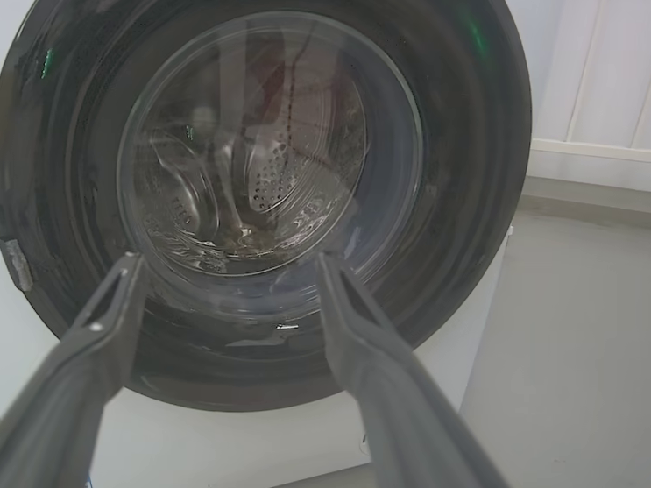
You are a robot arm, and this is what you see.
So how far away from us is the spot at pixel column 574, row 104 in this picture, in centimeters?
Roughly 163.9 cm.

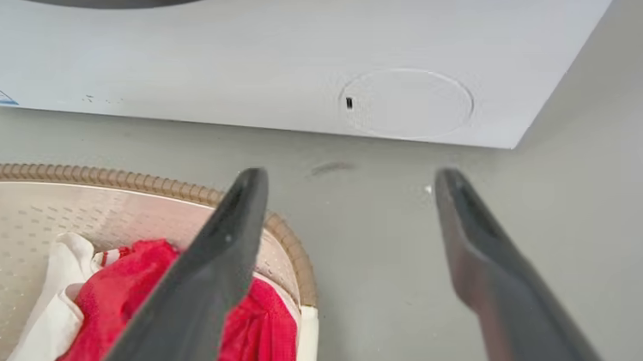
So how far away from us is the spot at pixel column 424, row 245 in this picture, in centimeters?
Roughly 39.6 cm.

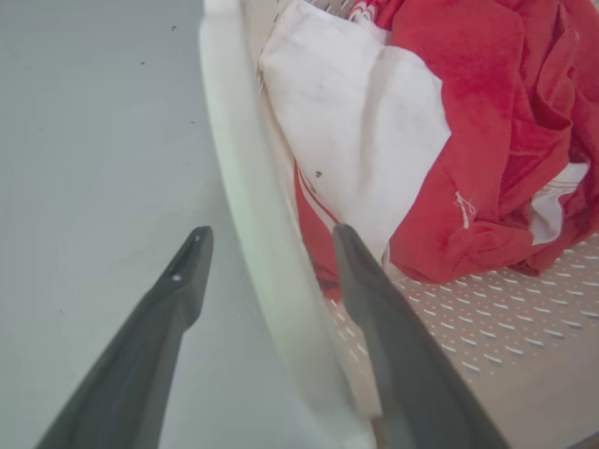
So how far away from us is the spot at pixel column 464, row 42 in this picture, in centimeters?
Roughly 17.6 cm.

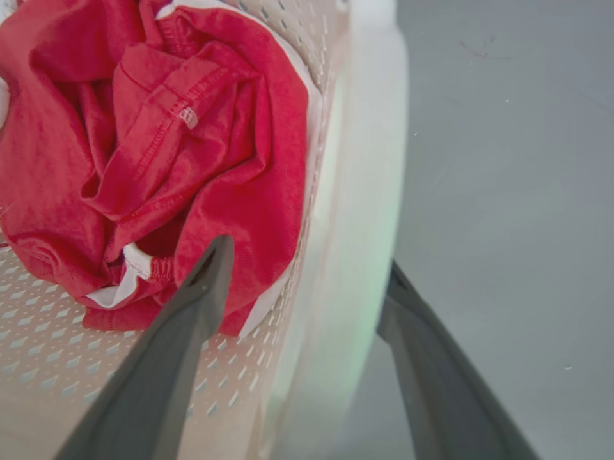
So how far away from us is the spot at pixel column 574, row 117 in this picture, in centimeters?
Roughly 19.5 cm.

